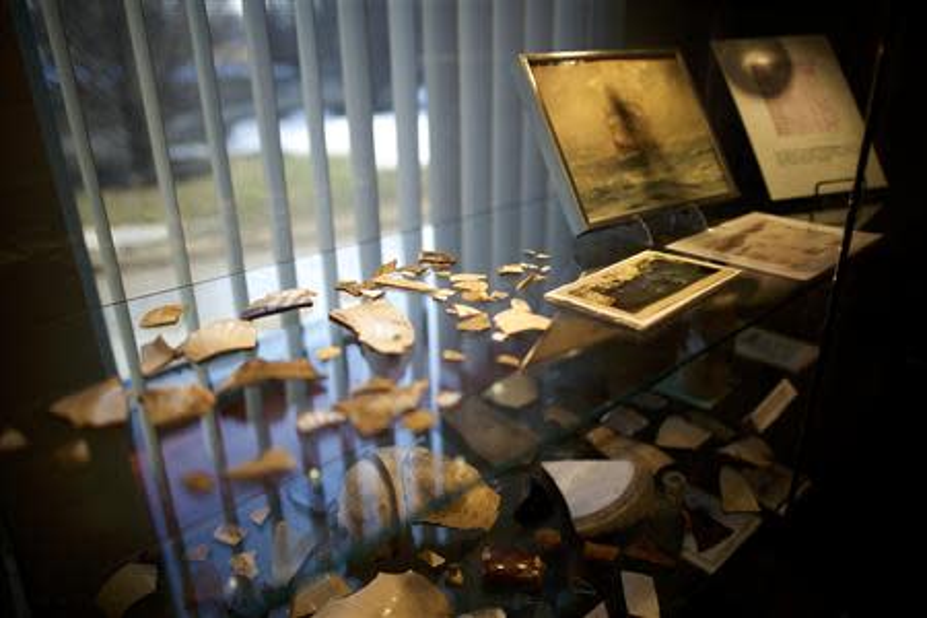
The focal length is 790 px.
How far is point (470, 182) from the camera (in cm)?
113.5
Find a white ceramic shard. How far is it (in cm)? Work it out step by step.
Position in the image: (415, 493)
Opposite edges: (342, 491), (499, 497)
Apparent size = √((499 − 342)² + (497 − 491)²) = 157 px
Actual size ≈ 13.9 cm
Depth = focal length × actual size / apparent size = 790 × 13.9 / 157 = 69.9 cm
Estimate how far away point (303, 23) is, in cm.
92.8
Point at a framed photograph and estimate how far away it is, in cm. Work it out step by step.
Position in the image: (623, 134)
Opposite edges: (520, 62), (728, 198)
Apparent size = √((728 − 520)² + (198 − 62)²) = 249 px
Actual size ≈ 29.3 cm
Depth = focal length × actual size / apparent size = 790 × 29.3 / 249 = 93.0 cm
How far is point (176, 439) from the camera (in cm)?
62.7
